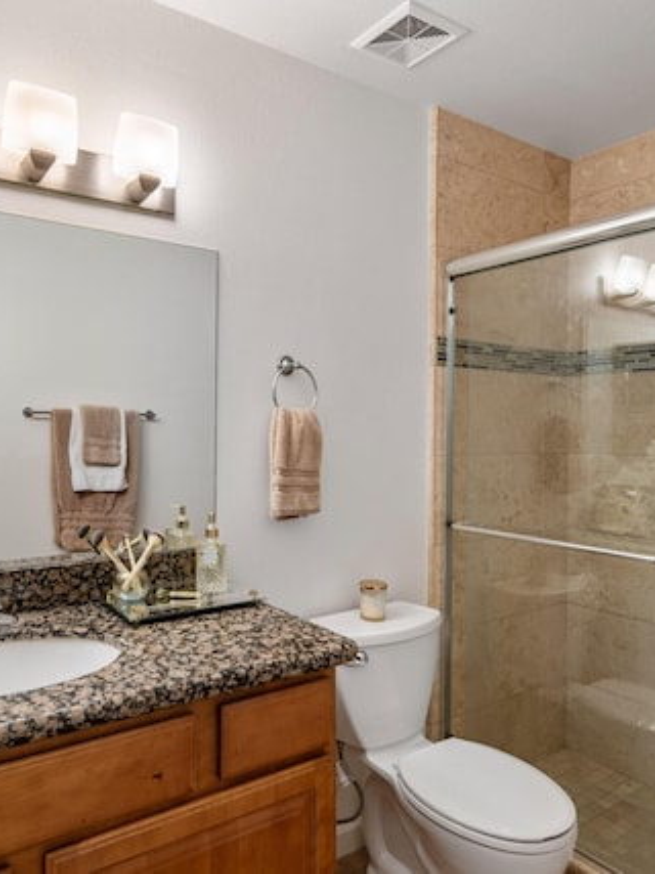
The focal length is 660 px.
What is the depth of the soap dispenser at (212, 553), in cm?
164.9
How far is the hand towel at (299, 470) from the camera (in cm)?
184.5
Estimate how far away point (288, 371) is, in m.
1.908
